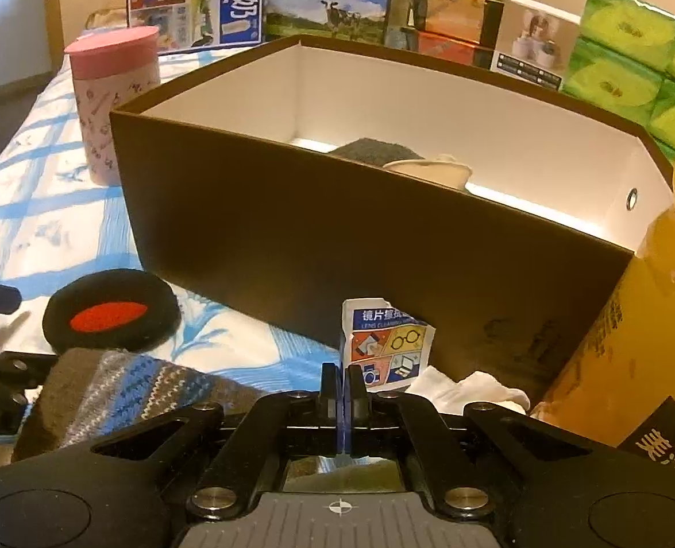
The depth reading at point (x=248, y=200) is 0.197 meters.
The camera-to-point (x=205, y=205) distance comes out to 0.210 meters.
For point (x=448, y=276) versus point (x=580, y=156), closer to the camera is point (x=448, y=276).
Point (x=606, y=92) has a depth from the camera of 0.438 meters.
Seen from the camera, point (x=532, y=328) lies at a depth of 0.178 meters.
